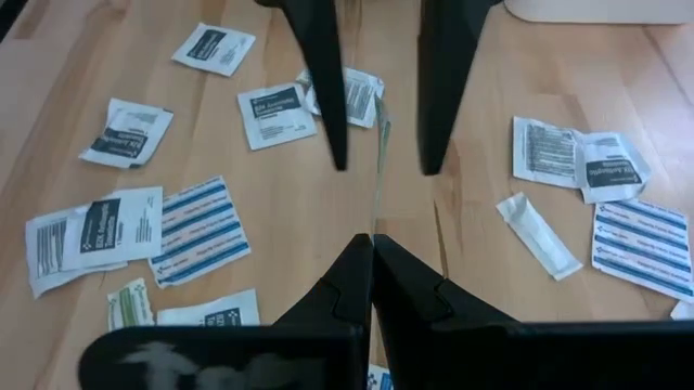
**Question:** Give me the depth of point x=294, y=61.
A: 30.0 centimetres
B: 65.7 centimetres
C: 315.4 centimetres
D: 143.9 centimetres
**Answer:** A

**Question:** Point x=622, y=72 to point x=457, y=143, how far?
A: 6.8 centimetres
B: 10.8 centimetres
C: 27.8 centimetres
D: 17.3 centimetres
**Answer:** D

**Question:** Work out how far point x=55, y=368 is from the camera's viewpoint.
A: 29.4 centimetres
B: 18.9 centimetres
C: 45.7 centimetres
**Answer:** B

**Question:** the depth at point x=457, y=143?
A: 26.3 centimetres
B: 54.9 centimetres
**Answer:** A

